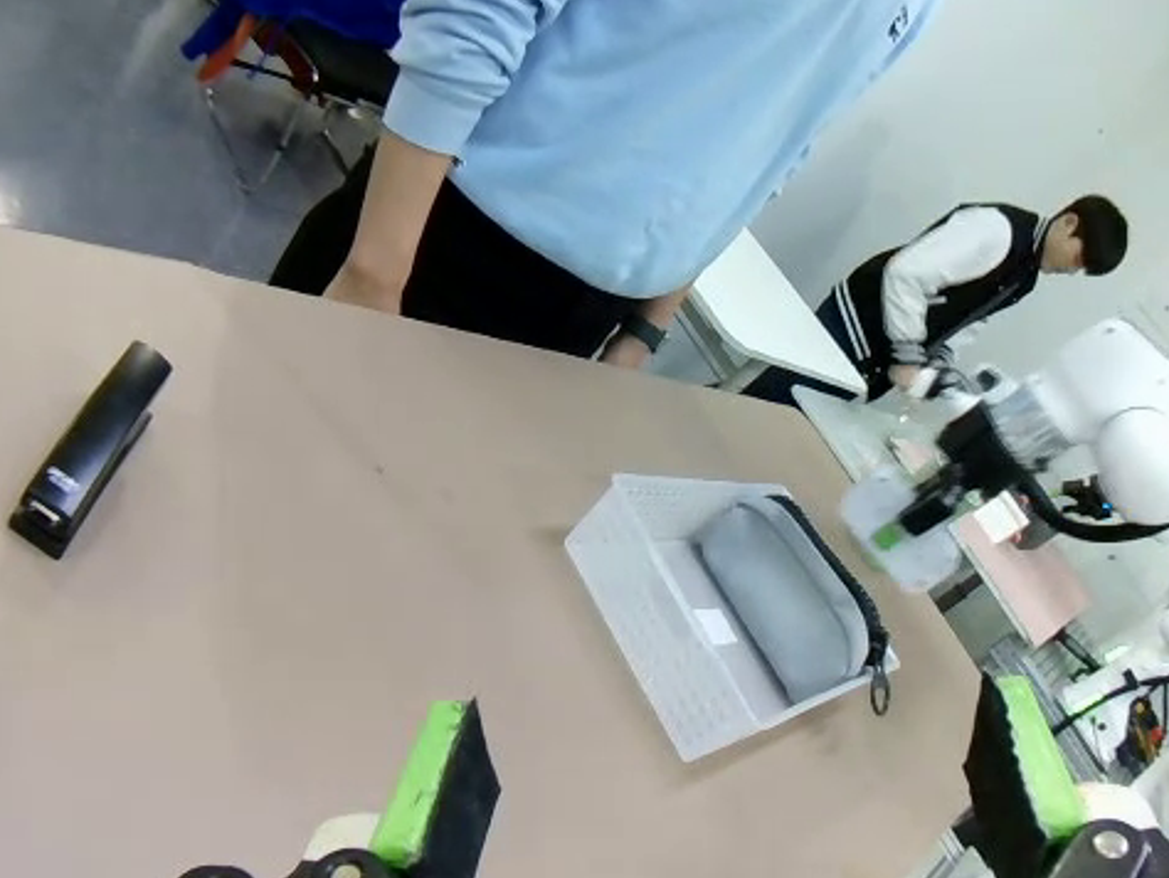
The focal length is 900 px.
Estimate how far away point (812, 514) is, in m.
1.097
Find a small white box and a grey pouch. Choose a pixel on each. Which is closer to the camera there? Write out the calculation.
Small white box: pixel (699, 669), depth: about 59.5 cm
Grey pouch: pixel (815, 622), depth: about 75.3 cm
Compare the depths: 59.5 < 75.3
Closer: small white box
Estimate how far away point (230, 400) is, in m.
0.512
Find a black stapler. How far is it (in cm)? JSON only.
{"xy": [90, 450], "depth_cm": 36.2}
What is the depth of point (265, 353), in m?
0.562
